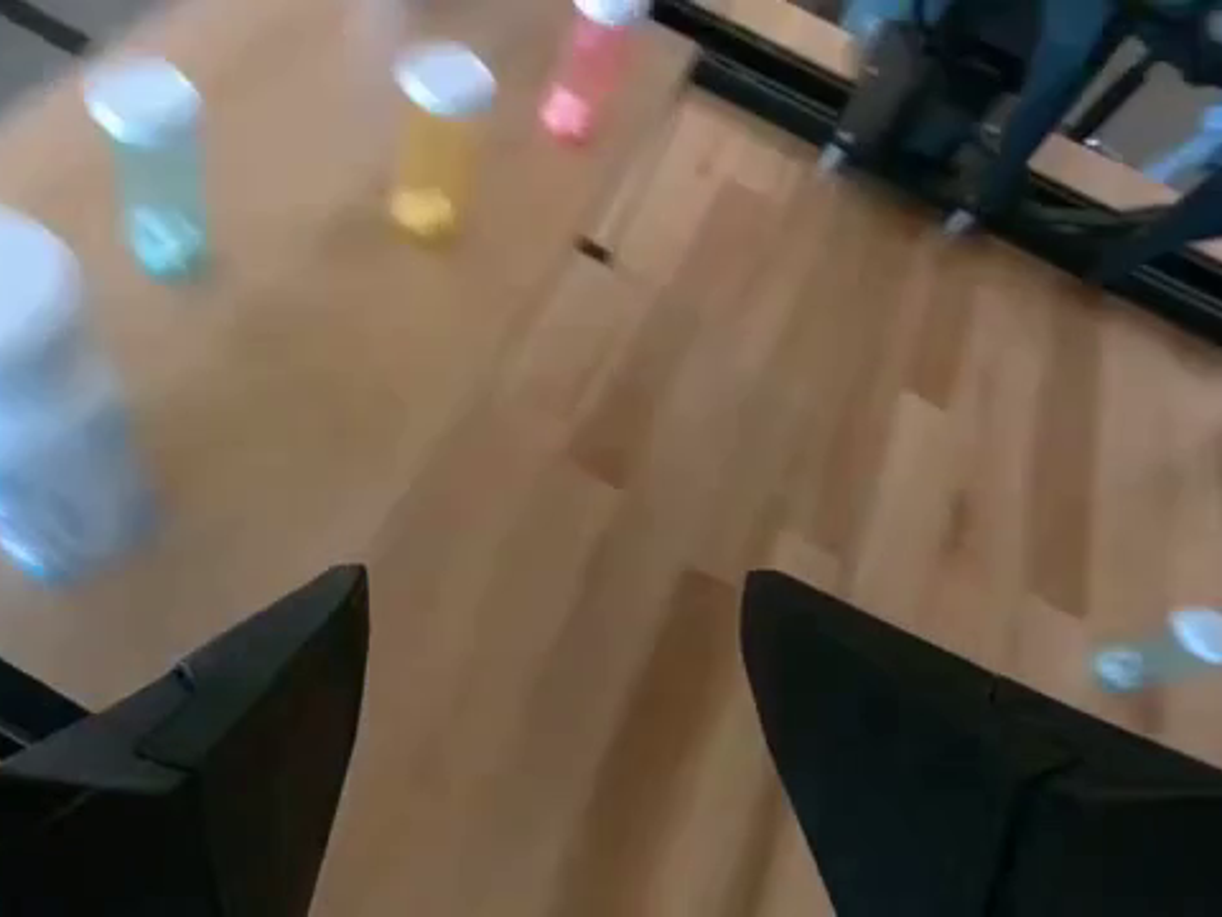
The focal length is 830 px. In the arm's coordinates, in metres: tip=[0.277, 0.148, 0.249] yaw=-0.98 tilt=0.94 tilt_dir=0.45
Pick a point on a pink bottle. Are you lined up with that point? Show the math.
Pink bottle: pixel (589, 47)
Where the gripper would land, going straight down: (403, 868)
Gap right in the image ~ 0.037 m
Gap up in the image ~ 0.257 m
Image right, in the arm's axes = (cos(yaw), sin(yaw)) = (cos(-0.98), sin(-0.98)) = (0.557, -0.830)
Image up, in the arm's axes = (-sin(yaw), cos(yaw)) = (0.830, 0.557)
Move = gap right * image right + gap up * image up = 0.037 * (0.557, -0.830) + 0.257 * (0.830, 0.557) = (0.234, 0.112) m
Target = tip + move = (0.277, 0.148) + (0.234, 0.112) = (0.511, 0.260) m
Length of the move = sqrt(0.234**2 + 0.112**2) = 0.259 m
Lined up (within 0.02 m)? 0.259 >= 0.02, so no
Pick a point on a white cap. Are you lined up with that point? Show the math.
White cap: pixel (449, 85)
Where the gripper would land, going straight down: (403, 868)
Gap right in the image ~ -0.016 m (measured in the arm's xy plane; from this camera angle, the point appears right of the landing spot)
Gap up in the image ~ 0.190 m
Image right, in the arm's axes = (cos(yaw), sin(yaw)) = (cos(-0.98), sin(-0.98)) = (0.557, -0.830)
Image up, in the arm's axes = (-sin(yaw), cos(yaw)) = (0.830, 0.557)
Move = gap right * image right + gap up * image up = -0.016 * (0.557, -0.830) + 0.190 * (0.830, 0.557) = (0.149, 0.119) m
Target = tip + move = (0.277, 0.148) + (0.149, 0.119) = (0.426, 0.267) m
Length of the move = sqrt(0.149**2 + 0.119**2) = 0.191 m
Lined up (within 0.02 m)? 0.191 >= 0.02, so no
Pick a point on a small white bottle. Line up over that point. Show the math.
Small white bottle: pixel (143, 100)
Where the gripper would land, going straight down: (403, 868)
Gap right in the image ~ -0.098 m
Gap up in the image ~ 0.159 m
Image right, in the arm's axes = (cos(yaw), sin(yaw)) = (cos(-0.98), sin(-0.98)) = (0.557, -0.830)
Image up, in the arm's axes = (-sin(yaw), cos(yaw)) = (0.830, 0.557)
Move = gap right * image right + gap up * image up = -0.098 * (0.557, -0.830) + 0.159 * (0.830, 0.557) = (0.077, 0.170) m
Target = tip + move = (0.277, 0.148) + (0.077, 0.170) = (0.354, 0.318) m
Length of the move = sqrt(0.077**2 + 0.170**2) = 0.187 m
Lined up to begin with (within 0.02 m)? 0.187 >= 0.02, so no
